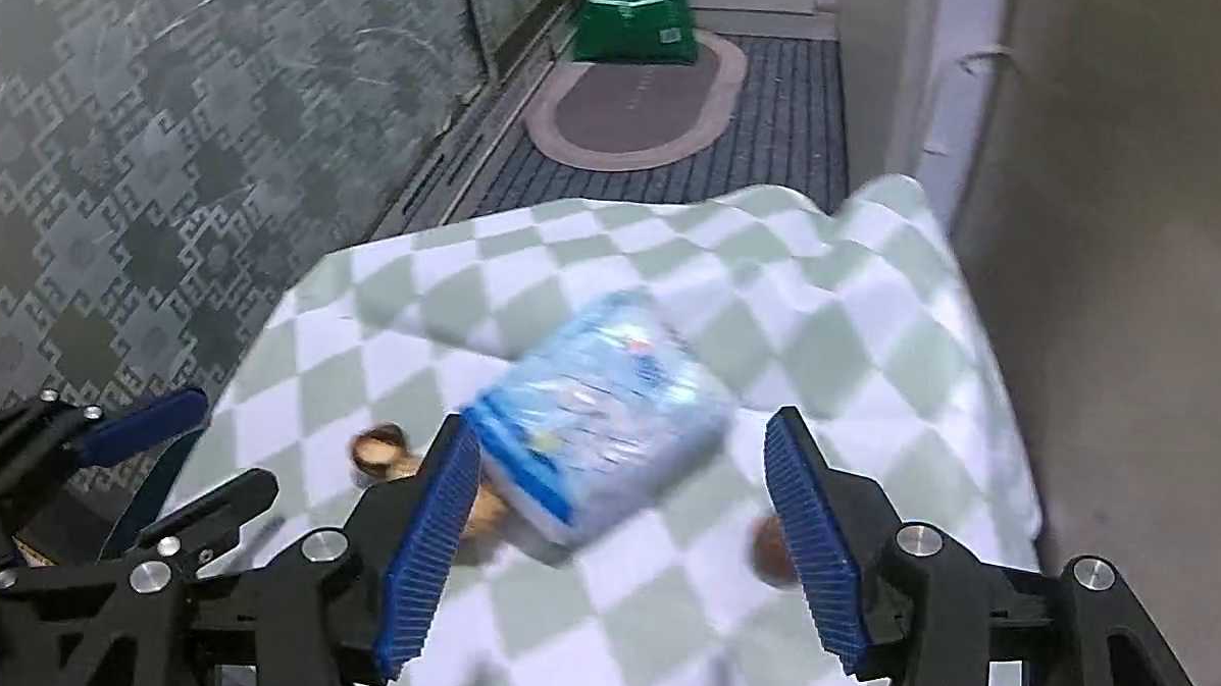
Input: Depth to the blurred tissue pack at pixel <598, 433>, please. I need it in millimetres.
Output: 180
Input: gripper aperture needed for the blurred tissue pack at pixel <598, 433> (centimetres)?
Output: 7
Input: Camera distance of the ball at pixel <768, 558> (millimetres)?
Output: 162
